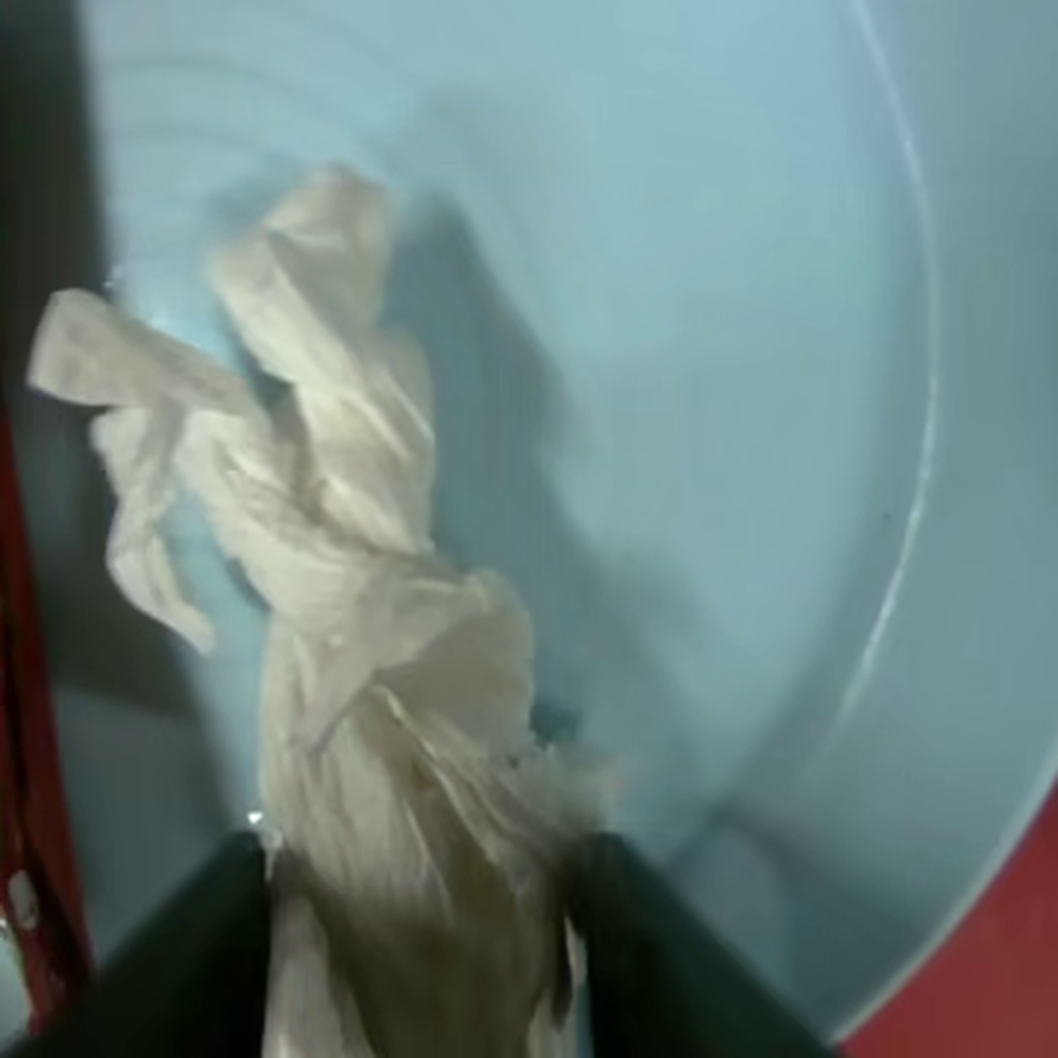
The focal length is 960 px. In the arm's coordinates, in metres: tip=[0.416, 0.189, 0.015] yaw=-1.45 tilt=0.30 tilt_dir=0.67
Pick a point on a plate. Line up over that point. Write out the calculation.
Plate: pixel (783, 289)
Going straight down, the gripper lands at: (424, 876)
Offset right in the image ≈ 0.032 m
Offset up in the image ≈ 0.057 m
Image right, in the arm's axes = (cos(yaw), sin(yaw)) = (cos(-1.45), sin(-1.45)) = (0.121, -0.993)
Image up, in the arm's axes = (-sin(yaw), cos(yaw)) = (0.993, 0.121)
Move = offset right × image right + offset up × image up = 0.032 × (0.121, -0.993) + 0.057 × (0.993, 0.121) = (0.060, -0.025) m
Target = tip + move = (0.416, 0.189) + (0.060, -0.025) = (0.476, 0.164) m
Length of the move = √(0.060² + (-0.025)²) = 0.065 m
Already lined up (within 0.02 m)? 0.065 ≥ 0.02, so no
